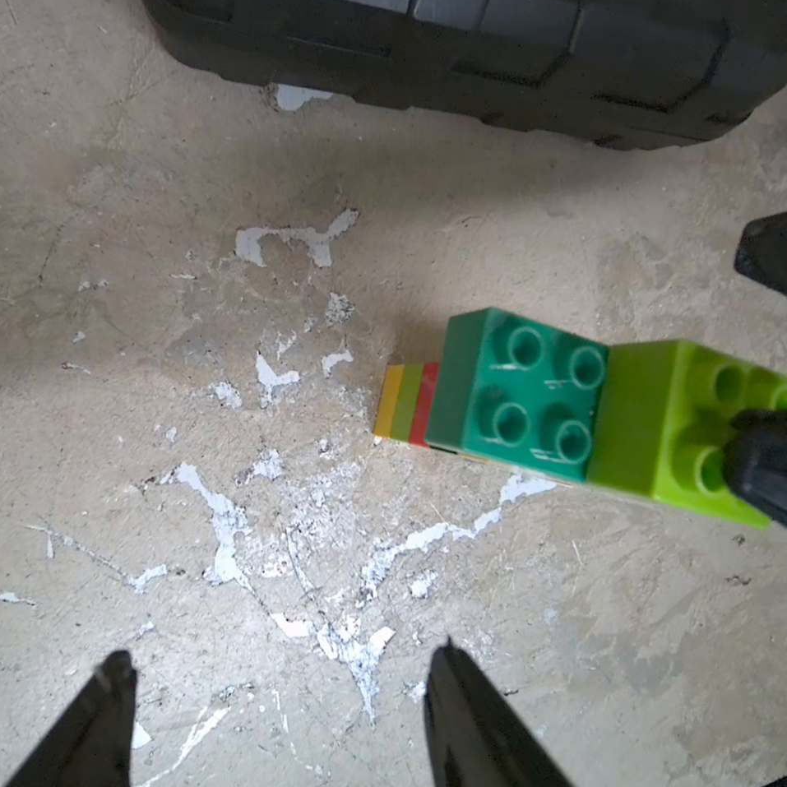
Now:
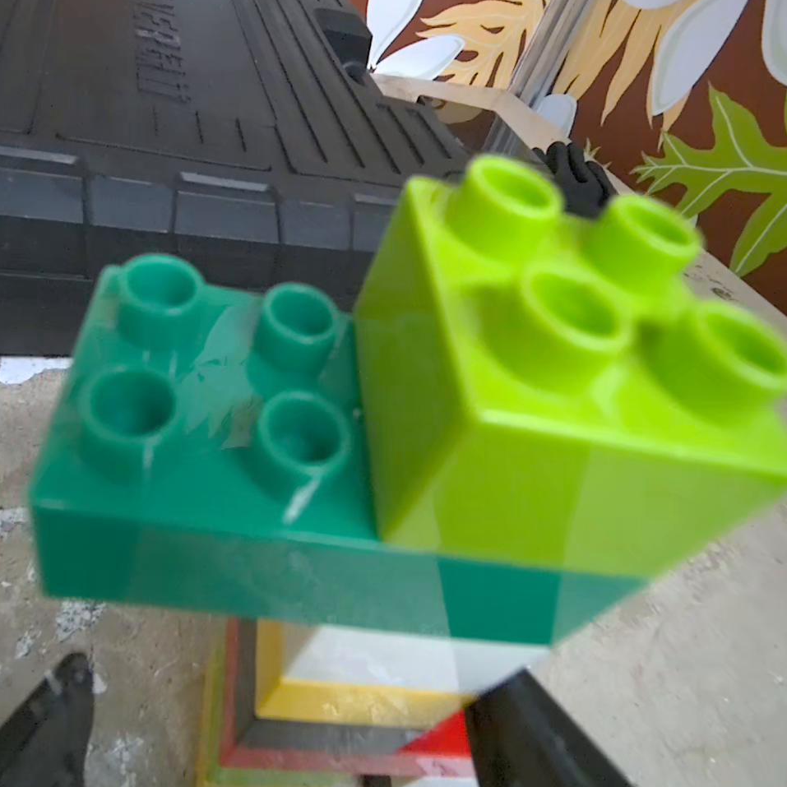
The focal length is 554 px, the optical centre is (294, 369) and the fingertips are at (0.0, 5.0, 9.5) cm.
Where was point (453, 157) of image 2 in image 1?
out of view
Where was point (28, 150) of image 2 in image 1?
out of view
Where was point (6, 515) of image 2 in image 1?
[292, 232]
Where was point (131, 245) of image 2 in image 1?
[438, 38]
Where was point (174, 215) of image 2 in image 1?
[484, 9]
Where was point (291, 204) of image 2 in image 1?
[592, 8]
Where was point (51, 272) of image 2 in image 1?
[362, 49]
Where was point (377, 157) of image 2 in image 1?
out of view
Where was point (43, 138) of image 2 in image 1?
out of view
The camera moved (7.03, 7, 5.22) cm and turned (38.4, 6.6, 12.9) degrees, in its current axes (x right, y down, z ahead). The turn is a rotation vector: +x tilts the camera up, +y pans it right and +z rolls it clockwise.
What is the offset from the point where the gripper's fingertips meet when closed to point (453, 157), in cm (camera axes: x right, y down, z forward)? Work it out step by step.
Match in image 1: out of view, so can't triangulate
Depth ~ 26.4 cm
Right of the camera ~ 7.6 cm
Down from the camera ~ -9.5 cm
Offset = (right, down, depth) - fingertips = (7.6, -9.5, 26.4) - (0.0, 5.0, 9.5) = (7.6, -14.5, 16.9) cm
Would the fingertips close on that exact spot? no
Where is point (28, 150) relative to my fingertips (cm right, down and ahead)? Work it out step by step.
Match in image 1: out of view, so can't triangulate
Depth ~ 17.8 cm
Right of the camera ~ -8.5 cm
Down from the camera ~ -6.6 cm
Offset = (right, down, depth) - fingertips = (-8.5, -6.6, 17.8) - (0.0, 5.0, 9.5) = (-8.5, -11.6, 8.3) cm
Would the fingertips close on that exact spot? no
